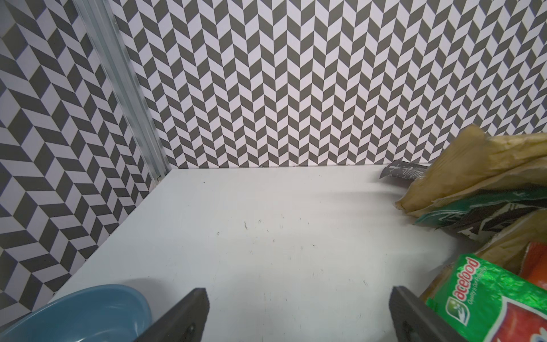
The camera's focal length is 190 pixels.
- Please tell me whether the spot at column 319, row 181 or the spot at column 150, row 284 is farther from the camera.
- Of the two, the spot at column 319, row 181 and the spot at column 150, row 284, the farther is the spot at column 319, row 181.
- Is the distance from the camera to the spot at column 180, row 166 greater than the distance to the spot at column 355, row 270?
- Yes.
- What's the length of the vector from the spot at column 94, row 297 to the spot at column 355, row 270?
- The vector from the spot at column 94, row 297 to the spot at column 355, row 270 has a length of 301 millimeters.
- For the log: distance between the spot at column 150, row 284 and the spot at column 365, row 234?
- Taking depth into account, the spot at column 150, row 284 and the spot at column 365, row 234 are 306 millimeters apart.
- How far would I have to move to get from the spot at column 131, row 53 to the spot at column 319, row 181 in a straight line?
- In the real scene, the spot at column 131, row 53 and the spot at column 319, row 181 are separated by 457 millimeters, point to point.
